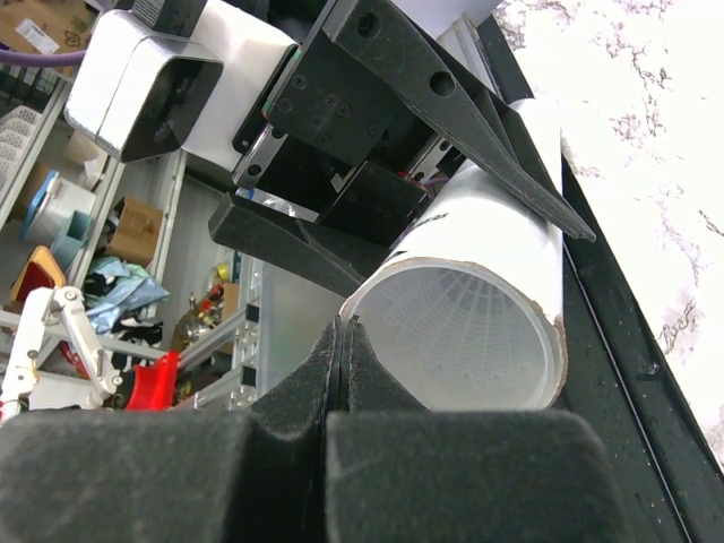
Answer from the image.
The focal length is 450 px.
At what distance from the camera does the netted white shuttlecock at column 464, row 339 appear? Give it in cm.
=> The netted white shuttlecock at column 464, row 339 sits about 17.1 centimeters away.
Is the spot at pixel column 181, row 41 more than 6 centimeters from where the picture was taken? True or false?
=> True.
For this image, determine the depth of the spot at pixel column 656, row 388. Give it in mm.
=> Approximately 320 millimeters.
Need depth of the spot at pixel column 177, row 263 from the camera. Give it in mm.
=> Around 2341 millimeters.
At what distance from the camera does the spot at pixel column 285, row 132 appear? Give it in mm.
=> Depth: 177 millimeters.
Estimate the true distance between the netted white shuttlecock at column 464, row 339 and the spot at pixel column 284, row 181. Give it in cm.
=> Somewhere around 10.7 centimeters.
